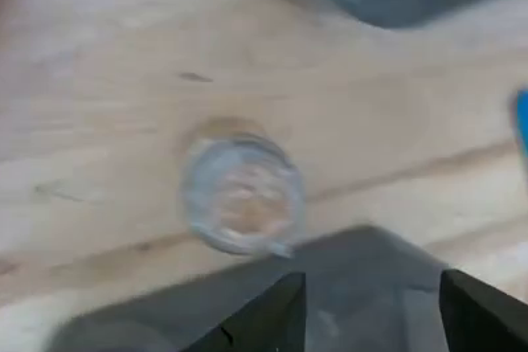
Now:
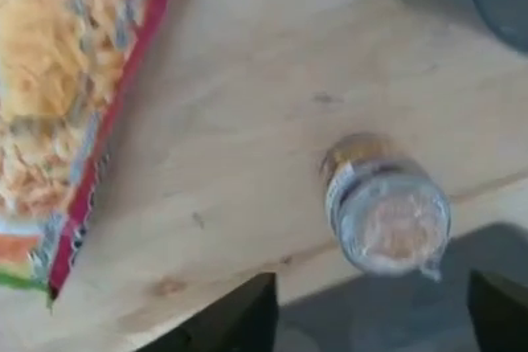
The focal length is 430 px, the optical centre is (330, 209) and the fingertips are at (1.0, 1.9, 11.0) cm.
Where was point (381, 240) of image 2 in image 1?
[231, 212]
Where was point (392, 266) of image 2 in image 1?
[241, 239]
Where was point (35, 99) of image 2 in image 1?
out of view
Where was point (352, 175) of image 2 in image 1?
[207, 146]
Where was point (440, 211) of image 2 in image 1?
[291, 187]
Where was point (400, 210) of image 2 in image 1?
[250, 181]
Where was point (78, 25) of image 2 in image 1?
out of view
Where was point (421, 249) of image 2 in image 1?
[270, 223]
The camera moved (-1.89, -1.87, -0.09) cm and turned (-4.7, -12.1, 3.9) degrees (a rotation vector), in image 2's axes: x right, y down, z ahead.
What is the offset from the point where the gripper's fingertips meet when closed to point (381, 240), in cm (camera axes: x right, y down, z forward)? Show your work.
Same point in image 1: (231, 212)
Lens distortion: small
Corrected for the turn = (231, 212) rotated by (4.7, 12.1, -3.9) degrees = (323, 180)
Parallax in y = 180 − 240 = -60 px
Pixels from centre = 180 − 209 = -29 px
Depth = (focal length × move down − pixels from centre × move ahead) / parallax = (430 × (-1.87) − (-29) × (-0.09)) / (-60) = (-804.1 − 2.61) / (-60) = -806.71 / (-60) = 13.4 cm
Right of the camera = (x − centre x) × depth / focal length = (381 − 330) × 13.4 / 430 = 1.6 cm
Down from the camera = (y − centre y) × depth / focal length = (240 − 209) × 13.4 / 430 = 1.0 cm
Offset = (right, down, depth) − fingertips = (1.6, 1.0, 13.4) − (1.0, 1.9, 11.0) = (0.6, -0.9, 2.4) cm
If I closed now, would that point be between the fingertips? no
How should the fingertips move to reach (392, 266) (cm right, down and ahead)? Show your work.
Same point in image 1: (241, 239)
Lens distortion: small
Corrected for the turn = (241, 239) rotated by (4.7, 12.1, -3.9) degrees = (334, 206)
Parallax in y = 206 − 266 = -60 px
Pixels from centre = 206 − 209 = -3 px
Depth = (focal length × move down − pixels from centre × move ahead) / parallax = (430 × (-1.87) − (-3) × (-0.09)) / (-60) = (-804.1 − 0.27) / (-60) = -804.37 / (-60) = 13.4 cm
Right of the camera = (x − centre x) × depth / focal length = (392 − 330) × 13.4 / 430 = 1.9 cm
Down from the camera = (y − centre y) × depth / focal length = (266 − 209) × 13.4 / 430 = 1.8 cm
Offset = (right, down, depth) − fingertips = (1.9, 1.8, 13.4) − (1.0, 1.9, 11.0) = (0.9, -0.1, 2.4) cm
If I closed now, would that point be between the fingertips? no
